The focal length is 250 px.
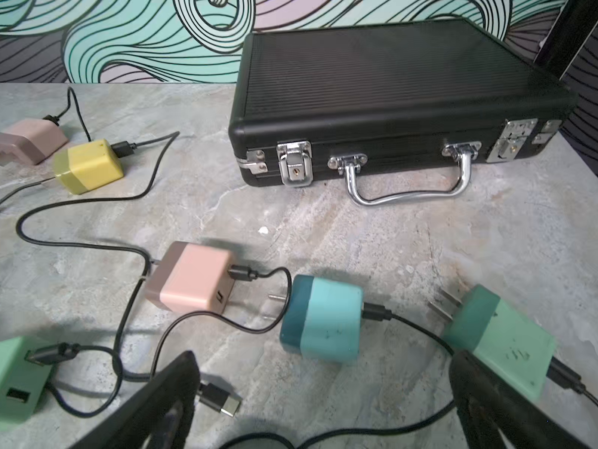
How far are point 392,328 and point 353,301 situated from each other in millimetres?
39

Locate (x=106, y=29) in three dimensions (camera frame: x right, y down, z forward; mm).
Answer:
(-288, -273, 400)

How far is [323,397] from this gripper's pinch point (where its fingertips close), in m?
0.066

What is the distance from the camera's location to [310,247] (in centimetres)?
20.4

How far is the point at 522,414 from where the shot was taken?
0.195 ft

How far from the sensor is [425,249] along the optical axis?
19.5 cm

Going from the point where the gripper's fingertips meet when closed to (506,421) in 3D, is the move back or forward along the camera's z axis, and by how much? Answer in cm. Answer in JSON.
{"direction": "back", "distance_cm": 3.2}

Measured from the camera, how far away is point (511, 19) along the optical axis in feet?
1.101

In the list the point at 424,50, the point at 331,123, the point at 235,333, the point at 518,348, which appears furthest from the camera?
the point at 424,50

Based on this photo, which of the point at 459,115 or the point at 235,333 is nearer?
the point at 235,333

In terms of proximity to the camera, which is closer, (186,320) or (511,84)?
(186,320)

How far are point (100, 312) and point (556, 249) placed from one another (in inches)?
13.56

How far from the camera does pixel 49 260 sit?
0.719 ft

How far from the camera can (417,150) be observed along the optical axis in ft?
0.731

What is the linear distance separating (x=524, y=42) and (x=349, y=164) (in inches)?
15.16

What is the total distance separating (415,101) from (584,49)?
322 mm

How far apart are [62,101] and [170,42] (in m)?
0.169

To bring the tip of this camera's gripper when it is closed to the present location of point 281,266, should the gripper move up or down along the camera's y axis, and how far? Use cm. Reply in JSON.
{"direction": "up", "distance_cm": 2.0}

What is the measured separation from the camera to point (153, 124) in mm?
332

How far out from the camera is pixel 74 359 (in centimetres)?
17.2

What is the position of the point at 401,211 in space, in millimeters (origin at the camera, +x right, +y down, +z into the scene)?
(92, -11, 218)

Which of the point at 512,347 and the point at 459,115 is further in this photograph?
the point at 459,115

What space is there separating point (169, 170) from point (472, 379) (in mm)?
292

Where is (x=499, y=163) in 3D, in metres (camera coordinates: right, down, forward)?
(0.207, -0.059, 0.244)

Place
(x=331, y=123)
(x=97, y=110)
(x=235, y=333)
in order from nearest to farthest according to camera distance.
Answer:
(x=235, y=333) < (x=331, y=123) < (x=97, y=110)

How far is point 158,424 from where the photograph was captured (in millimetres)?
83

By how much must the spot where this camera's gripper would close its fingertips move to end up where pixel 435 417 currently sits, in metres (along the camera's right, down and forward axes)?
(0.066, 0.048, 0.037)
